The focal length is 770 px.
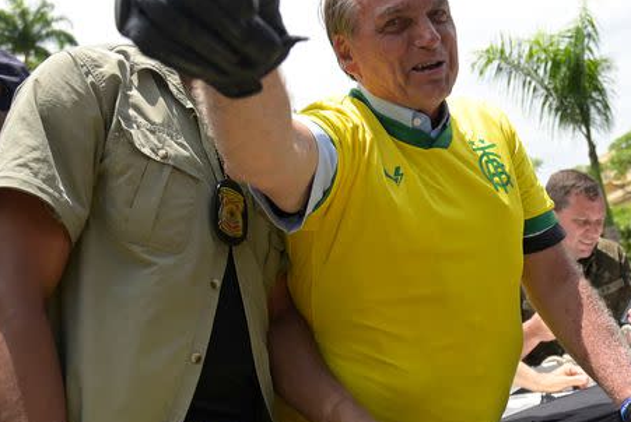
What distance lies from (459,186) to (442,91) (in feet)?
1.02

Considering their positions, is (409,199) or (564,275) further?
(564,275)

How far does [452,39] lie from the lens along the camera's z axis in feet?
8.05

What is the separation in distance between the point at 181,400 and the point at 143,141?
2.00 ft

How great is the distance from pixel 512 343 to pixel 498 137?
72 centimetres

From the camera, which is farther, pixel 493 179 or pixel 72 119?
pixel 493 179

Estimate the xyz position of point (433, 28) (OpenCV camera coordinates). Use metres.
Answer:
(0.37, -0.57, 2.35)

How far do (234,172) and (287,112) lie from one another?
18 cm

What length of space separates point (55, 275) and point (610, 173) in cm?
3901

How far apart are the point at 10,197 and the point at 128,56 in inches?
19.6

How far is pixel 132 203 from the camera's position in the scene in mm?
1847

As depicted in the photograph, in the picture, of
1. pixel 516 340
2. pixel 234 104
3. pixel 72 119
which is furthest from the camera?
pixel 516 340

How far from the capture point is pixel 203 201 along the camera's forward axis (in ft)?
6.41

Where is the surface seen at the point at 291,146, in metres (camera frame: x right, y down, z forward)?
(-0.05, -0.15, 1.72)

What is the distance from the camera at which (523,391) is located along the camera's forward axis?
12.5 ft

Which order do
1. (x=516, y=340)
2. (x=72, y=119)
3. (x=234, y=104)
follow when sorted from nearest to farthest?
(x=234, y=104) < (x=72, y=119) < (x=516, y=340)

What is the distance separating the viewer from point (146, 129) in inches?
75.7

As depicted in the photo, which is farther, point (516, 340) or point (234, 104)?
point (516, 340)

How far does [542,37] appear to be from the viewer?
11.8 m

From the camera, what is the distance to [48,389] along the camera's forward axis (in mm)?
1695

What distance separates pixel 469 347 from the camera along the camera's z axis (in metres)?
2.13

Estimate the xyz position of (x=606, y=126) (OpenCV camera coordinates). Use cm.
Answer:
(474, -137, 1208)

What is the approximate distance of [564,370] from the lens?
3.50 metres
